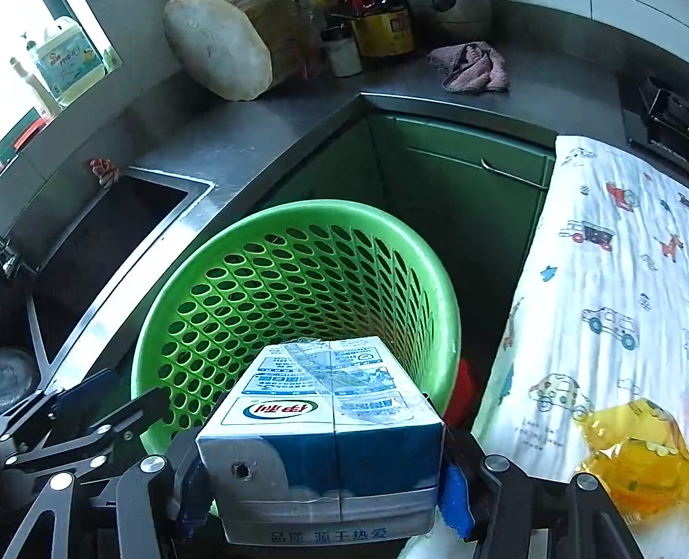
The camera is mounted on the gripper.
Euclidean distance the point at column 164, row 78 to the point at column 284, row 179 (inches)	21.8
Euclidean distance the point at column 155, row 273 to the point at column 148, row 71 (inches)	25.0
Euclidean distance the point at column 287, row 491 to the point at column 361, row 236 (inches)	9.7
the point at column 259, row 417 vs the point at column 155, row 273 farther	point at column 155, row 273
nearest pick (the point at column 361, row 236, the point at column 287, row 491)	point at column 287, row 491
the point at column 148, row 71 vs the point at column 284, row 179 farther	point at column 148, row 71
